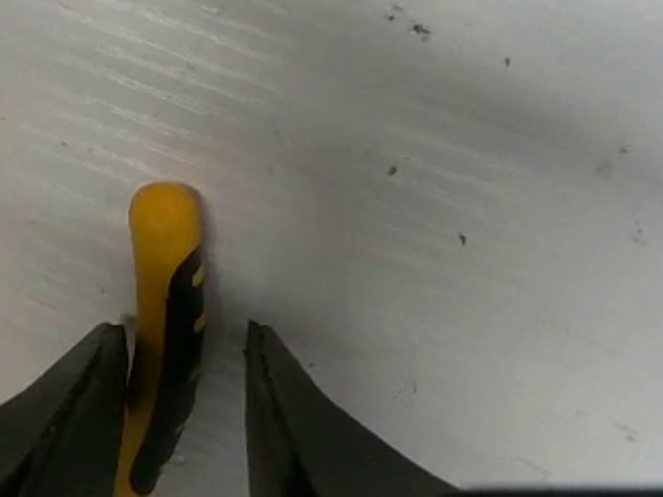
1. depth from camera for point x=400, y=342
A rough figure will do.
Around 0.15 m.
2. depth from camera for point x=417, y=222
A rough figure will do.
Around 0.14 m.
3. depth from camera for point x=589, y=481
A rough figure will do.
Around 0.16 m.
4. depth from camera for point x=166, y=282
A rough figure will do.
Around 0.14 m.
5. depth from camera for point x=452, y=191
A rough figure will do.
Around 0.14 m.
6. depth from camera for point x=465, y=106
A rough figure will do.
Around 0.13 m.
